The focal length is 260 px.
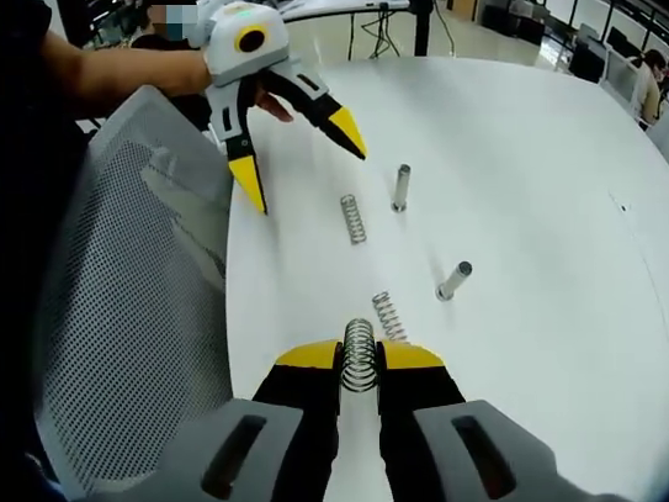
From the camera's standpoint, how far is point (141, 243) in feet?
0.635

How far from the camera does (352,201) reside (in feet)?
0.903

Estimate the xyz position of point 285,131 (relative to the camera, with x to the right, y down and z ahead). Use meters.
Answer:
(-0.076, -0.176, 0.355)

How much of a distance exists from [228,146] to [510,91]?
540 mm

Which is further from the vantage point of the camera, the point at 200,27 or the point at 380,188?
the point at 380,188

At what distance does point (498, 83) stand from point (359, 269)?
1.672ft

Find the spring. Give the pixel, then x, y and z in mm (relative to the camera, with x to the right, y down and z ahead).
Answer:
[360,375], at (12, 60, 115)

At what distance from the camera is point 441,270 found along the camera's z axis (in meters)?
0.228

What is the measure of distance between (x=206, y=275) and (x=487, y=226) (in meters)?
0.312

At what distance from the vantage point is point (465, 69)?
16.38 inches

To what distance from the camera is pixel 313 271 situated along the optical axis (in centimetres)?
24.6

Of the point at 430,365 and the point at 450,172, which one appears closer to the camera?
the point at 430,365

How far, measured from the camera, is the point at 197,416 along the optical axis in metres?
0.179

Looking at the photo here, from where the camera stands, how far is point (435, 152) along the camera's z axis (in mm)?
301

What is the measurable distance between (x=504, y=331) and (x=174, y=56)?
458 mm

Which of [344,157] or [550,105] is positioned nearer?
[344,157]

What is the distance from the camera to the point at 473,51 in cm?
180.1

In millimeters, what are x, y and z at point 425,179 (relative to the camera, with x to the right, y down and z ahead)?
(105, -82, 281)
